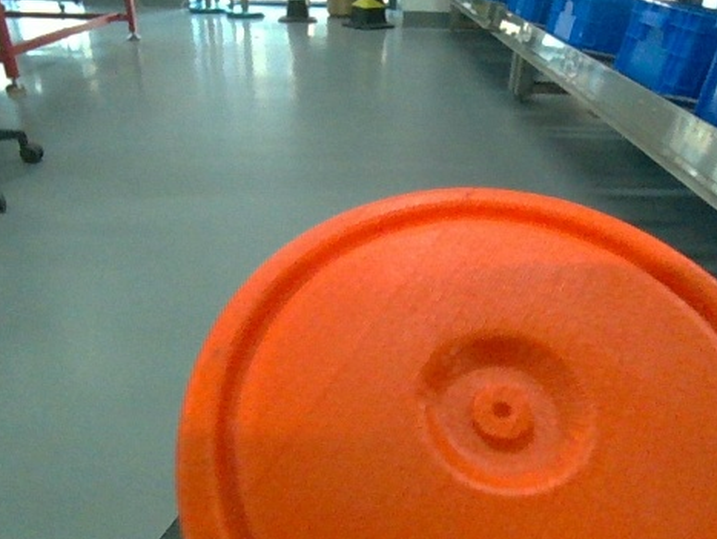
Relative to the camera, pixel (493, 386) sits at a depth of 2.9 inches.
Weighing pixel (713, 344) against pixel (594, 57) for camera distance, the nearer is pixel (713, 344).
Relative to the camera, pixel (307, 424) sits at a depth of 2.8 inches.
